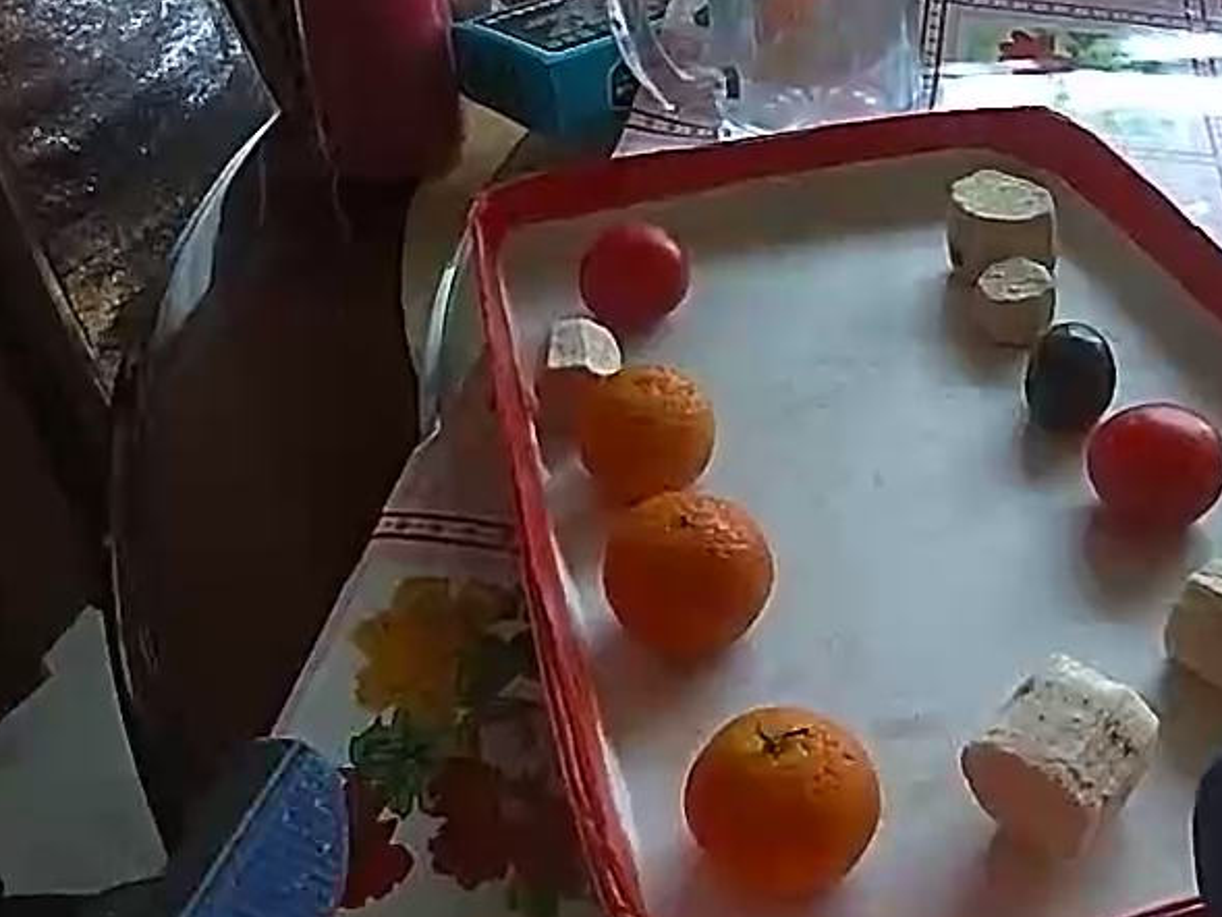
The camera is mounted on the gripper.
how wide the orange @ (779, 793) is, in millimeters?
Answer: about 34 millimeters
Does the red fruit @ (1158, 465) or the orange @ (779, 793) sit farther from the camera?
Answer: the red fruit
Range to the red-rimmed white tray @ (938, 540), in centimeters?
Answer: about 30.3 centimeters
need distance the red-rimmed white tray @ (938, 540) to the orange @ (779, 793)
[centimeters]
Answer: about 10.3 centimeters
